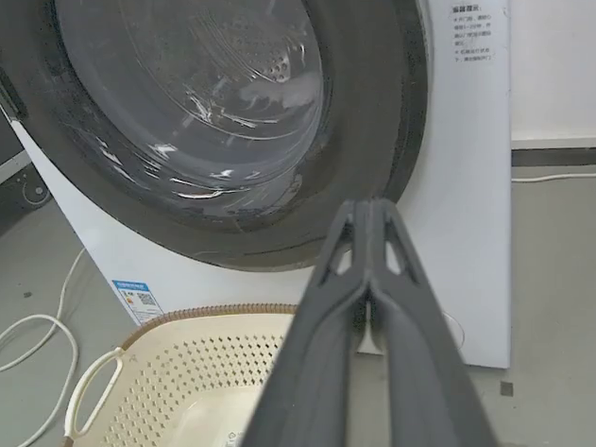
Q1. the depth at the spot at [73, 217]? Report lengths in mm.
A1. About 710 mm

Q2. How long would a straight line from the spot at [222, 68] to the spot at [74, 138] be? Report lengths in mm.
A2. About 202 mm

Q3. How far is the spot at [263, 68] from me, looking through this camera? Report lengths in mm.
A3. About 477 mm

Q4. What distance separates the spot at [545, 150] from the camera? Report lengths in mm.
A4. About 926 mm

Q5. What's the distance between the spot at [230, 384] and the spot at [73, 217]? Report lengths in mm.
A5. About 332 mm

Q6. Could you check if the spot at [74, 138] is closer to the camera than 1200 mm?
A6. Yes

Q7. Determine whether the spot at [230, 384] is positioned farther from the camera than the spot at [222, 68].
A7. Yes

